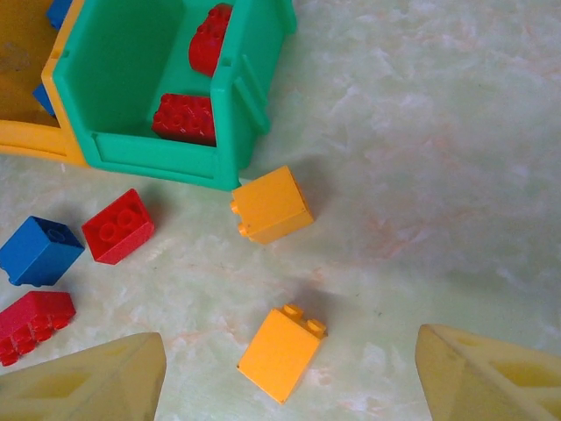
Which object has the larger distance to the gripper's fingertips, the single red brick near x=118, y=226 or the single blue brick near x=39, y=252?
the single blue brick
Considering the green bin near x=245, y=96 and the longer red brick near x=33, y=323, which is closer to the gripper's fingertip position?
the green bin
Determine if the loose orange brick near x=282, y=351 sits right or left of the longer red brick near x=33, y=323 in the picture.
right
